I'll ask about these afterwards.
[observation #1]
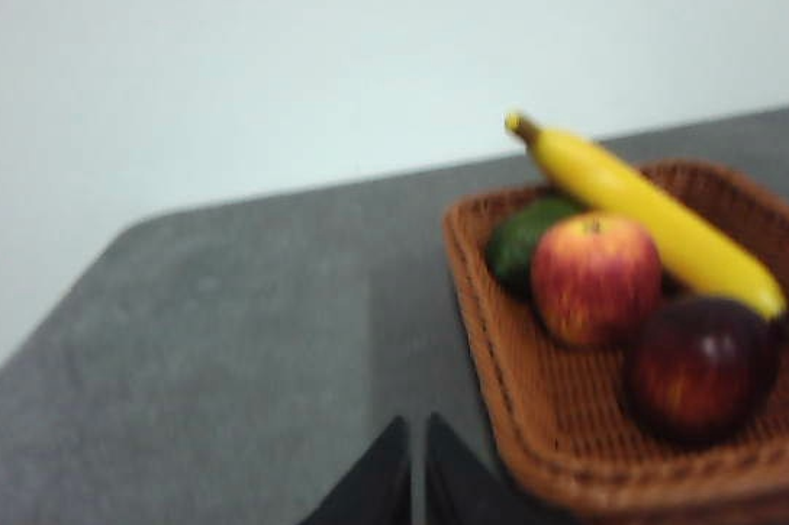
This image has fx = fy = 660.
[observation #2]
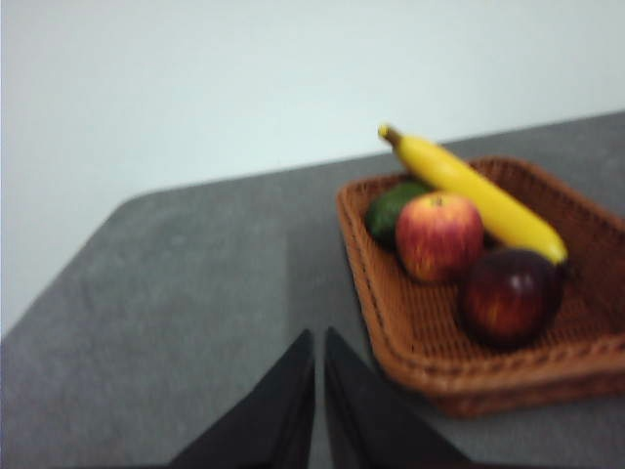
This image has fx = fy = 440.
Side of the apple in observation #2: right.
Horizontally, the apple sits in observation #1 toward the right.
